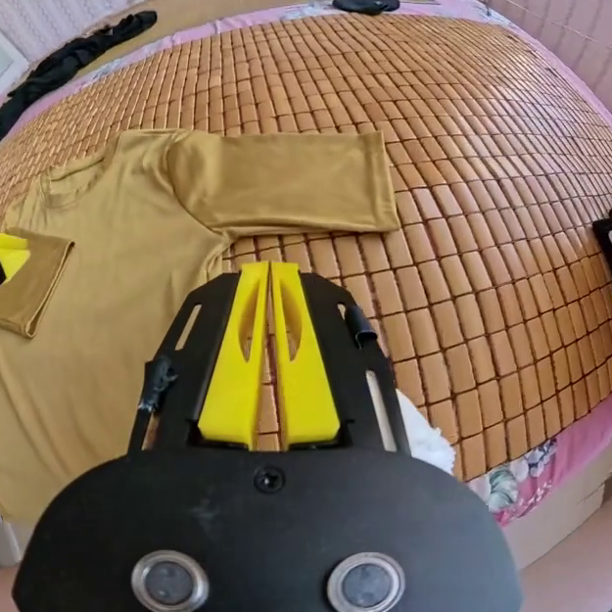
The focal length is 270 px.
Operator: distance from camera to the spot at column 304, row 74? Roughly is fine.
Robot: About 34 centimeters.
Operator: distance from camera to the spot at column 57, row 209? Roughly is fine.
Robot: About 29 centimeters.
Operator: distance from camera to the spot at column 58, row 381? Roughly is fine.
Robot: About 22 centimeters.
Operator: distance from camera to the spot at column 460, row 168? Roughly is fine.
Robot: About 27 centimeters.
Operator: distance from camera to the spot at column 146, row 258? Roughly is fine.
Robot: About 26 centimeters.
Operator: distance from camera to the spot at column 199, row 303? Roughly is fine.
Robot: About 9 centimeters.
